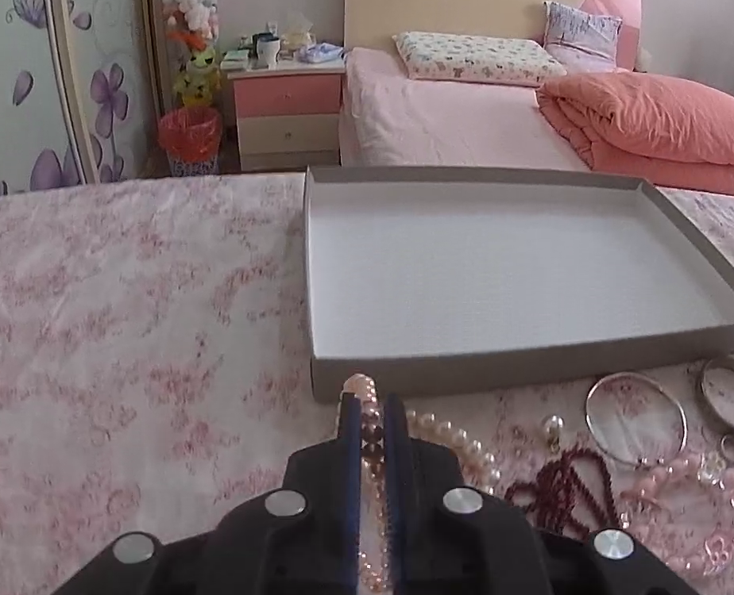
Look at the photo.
Compute the depth of the spot at pixel (148,366) in camera coordinates. In inches, please. Answer: It's roughly 11 in from the lens.
Does the pink nightstand seen at (287,113) or the silver cuff seen at (712,406) sit farther from the camera? Answer: The pink nightstand is the farther one.
Tell me how far into the scene the spot at pixel (576,311) sits, measured from the camera. In inches, please. Answer: The camera is 12 in from the spot at pixel (576,311).
What's the distance from my viewpoint to the shallow grey tray seen at (533,378)? In inches, please. Answer: Roughly 10 in from the viewpoint.
Quick one: depth of the spot at pixel (52,166)? In inches, please. Answer: About 47 in from the camera.
How far away does the spot at pixel (400,320) sit from the point where this was shot? In inches, please. Answer: About 12 in from the camera.
What's the length of the vector from the shallow grey tray seen at (533,378) to the silver cuff seen at (712,406)? In inches, please. Answer: I'd say 5 in.
